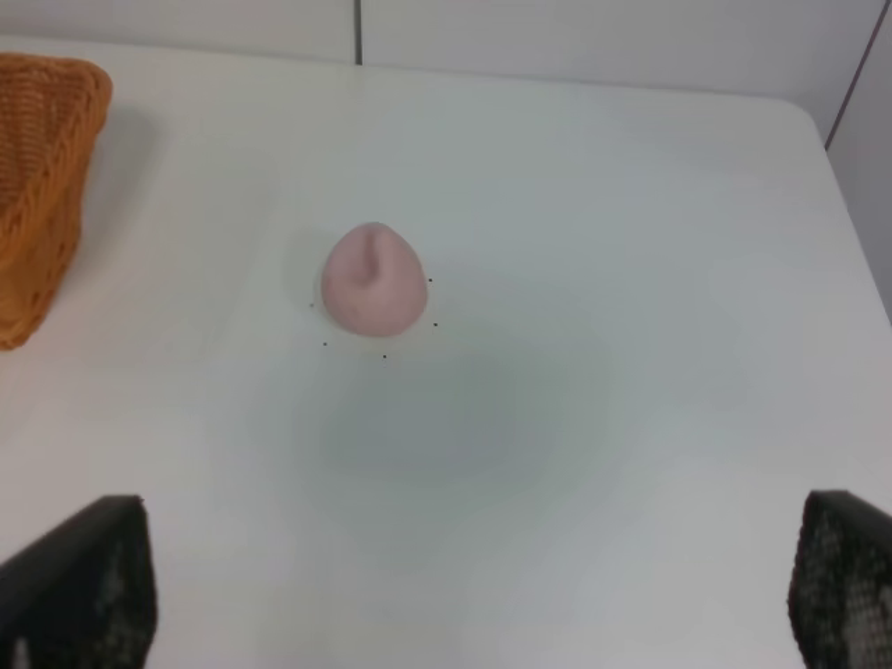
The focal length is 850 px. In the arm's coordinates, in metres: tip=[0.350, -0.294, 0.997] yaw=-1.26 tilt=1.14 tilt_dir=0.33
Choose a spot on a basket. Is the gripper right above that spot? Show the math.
Basket: at (42, 183)
Where the gripper would land: below the image
Gap right in the image ≈ -0.210 m
Gap up in the image ≈ 0.308 m
Image right, in the arm's axes = (cos(yaw), sin(yaw)) = (cos(-1.26), sin(-1.26)) = (0.306, -0.952)
Image up, in the arm's axes = (-sin(yaw), cos(yaw)) = (0.952, 0.306)
Move = gap right × image right + gap up × image up = -0.210 × (0.306, -0.952) + 0.308 × (0.952, 0.306) = (0.229, 0.294) m
Target = tip + move = (0.350, -0.294) + (0.229, 0.294) = (0.579, 0.000) m
Distance to move = √(0.229² + 0.294²) = 0.373 m
Lined up (within 0.02 m)? 0.373 ≥ 0.02, so no
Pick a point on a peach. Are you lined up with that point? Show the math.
Peach: at (374, 279)
Where the gripper would land: below the image
Gap right in the image ≈ -0.040 m
Gap up in the image ≈ 0.297 m
Image right, in the arm's axes = (cos(yaw), sin(yaw)) = (cos(-1.26), sin(-1.26)) = (0.306, -0.952)
Image up, in the arm's axes = (-sin(yaw), cos(yaw)) = (0.952, 0.306)
Move = gap right × image right + gap up × image up = -0.040 × (0.306, -0.952) + 0.297 × (0.952, 0.306) = (0.271, 0.129) m
Target = tip + move = (0.350, -0.294) + (0.271, 0.129) = (0.621, -0.165) m
Distance to move = √(0.271² + 0.129²) = 0.300 m
Lined up (within 0.02 m)? 0.300 ≥ 0.02, so no
